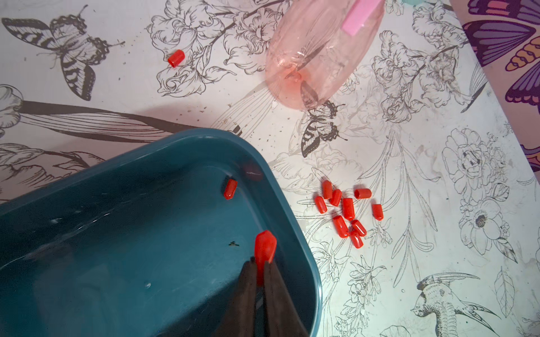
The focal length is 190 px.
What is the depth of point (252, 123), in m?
0.211
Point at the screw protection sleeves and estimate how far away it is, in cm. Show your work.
Location: (347, 208)
Edge pixels: (346, 198), (349, 220)
Size in the image = √((349 − 346)² + (220 − 198)²) = 22 px
True size ≈ 2.4 cm
Distance = focal length × true size ÷ size in the image = 190 × 2.4 ÷ 22 = 20.7 cm
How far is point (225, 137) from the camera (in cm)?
13.3
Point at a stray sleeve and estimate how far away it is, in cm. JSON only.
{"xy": [176, 57], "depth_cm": 19.3}
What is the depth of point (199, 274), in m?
0.171
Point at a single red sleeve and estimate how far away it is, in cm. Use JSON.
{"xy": [265, 246], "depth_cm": 8.9}
